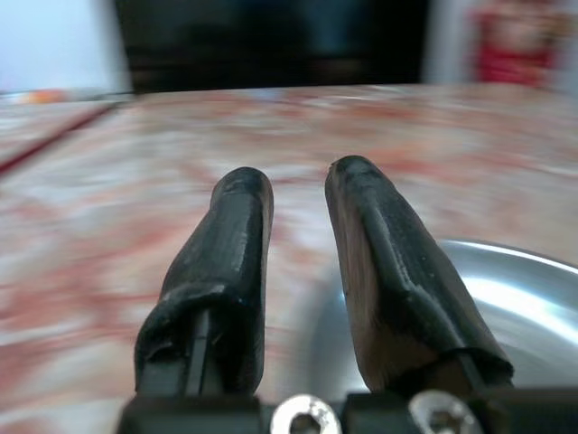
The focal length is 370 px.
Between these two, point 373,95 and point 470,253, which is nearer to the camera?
point 470,253

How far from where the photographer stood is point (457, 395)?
6.4 centimetres

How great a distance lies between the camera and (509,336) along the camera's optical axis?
19.3cm

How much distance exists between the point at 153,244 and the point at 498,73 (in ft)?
3.084

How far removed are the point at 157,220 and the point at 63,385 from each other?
17.4cm

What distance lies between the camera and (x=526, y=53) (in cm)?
86.7

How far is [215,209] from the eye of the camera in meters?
0.075

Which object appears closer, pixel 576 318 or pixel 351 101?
pixel 576 318

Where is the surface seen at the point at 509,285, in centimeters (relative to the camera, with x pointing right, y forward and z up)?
(12.9, 21.3, -4.2)

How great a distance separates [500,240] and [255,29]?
0.844 metres

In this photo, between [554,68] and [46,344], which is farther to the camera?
[554,68]

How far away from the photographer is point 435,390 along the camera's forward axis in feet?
0.231

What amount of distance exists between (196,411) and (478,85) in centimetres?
103.1

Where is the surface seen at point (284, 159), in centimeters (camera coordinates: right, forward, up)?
(-0.6, 47.0, 6.9)

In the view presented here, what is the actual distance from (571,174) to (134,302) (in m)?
0.456

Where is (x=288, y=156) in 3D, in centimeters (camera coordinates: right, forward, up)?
(0.0, 48.1, 7.4)

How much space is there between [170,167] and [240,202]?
42.6 centimetres

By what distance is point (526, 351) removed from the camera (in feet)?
0.614

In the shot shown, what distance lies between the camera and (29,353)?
20.8cm

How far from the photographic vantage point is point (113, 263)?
0.284 metres

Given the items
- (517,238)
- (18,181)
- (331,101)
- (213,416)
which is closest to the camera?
(213,416)

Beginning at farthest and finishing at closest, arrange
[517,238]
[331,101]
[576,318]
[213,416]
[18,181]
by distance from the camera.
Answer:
[331,101] → [18,181] → [517,238] → [576,318] → [213,416]

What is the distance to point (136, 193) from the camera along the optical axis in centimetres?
40.1
